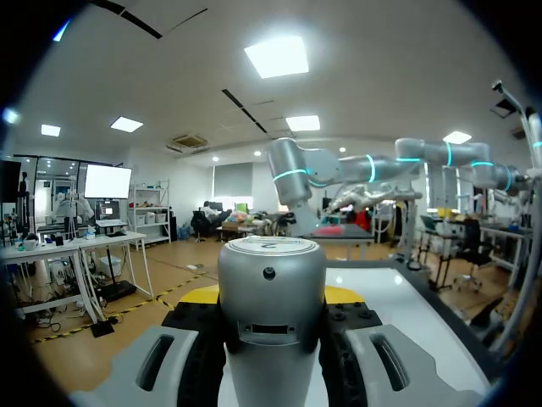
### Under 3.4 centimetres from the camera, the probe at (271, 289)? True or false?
False.

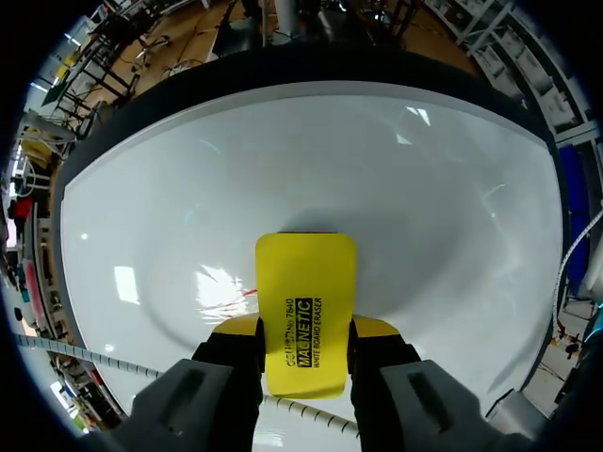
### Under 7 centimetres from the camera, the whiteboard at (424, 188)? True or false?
False.

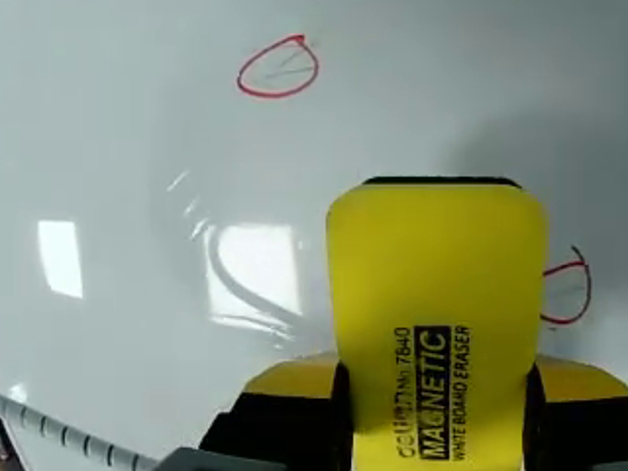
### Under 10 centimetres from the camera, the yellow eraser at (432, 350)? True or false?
True.

